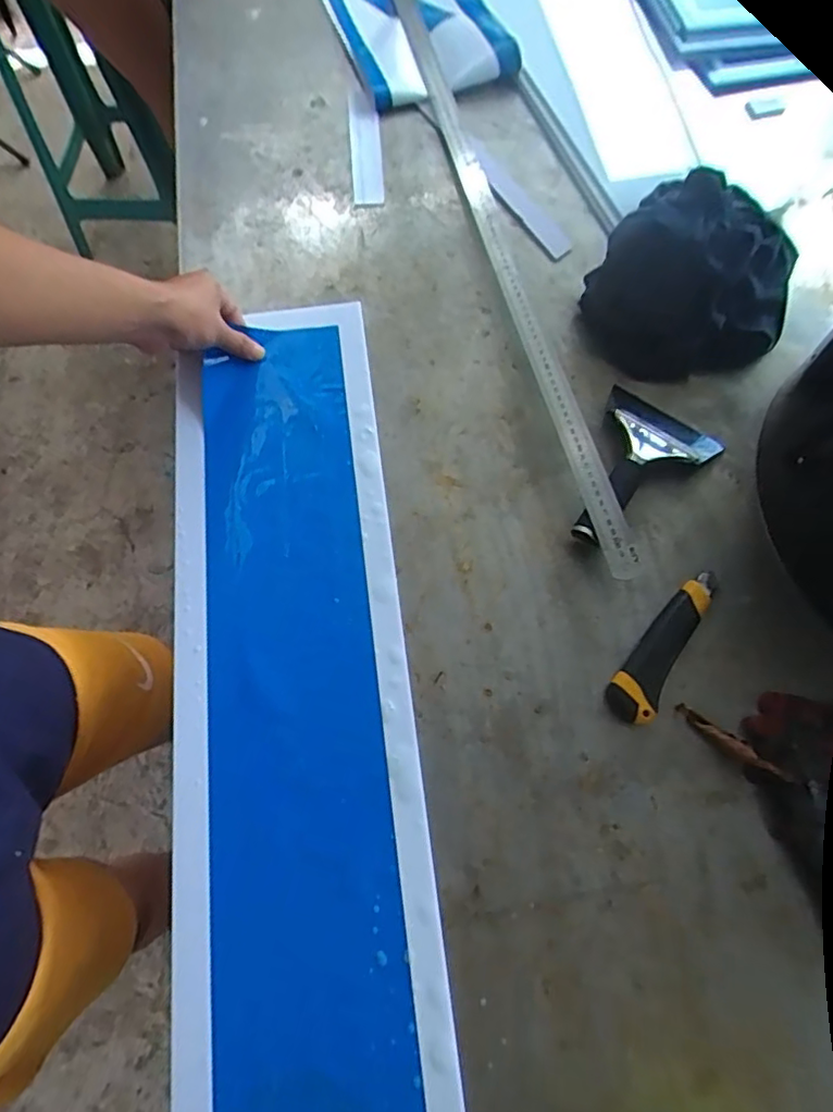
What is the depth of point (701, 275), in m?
0.600
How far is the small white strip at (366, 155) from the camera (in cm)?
76.4
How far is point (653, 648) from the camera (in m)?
0.526
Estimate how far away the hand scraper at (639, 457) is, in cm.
59.2
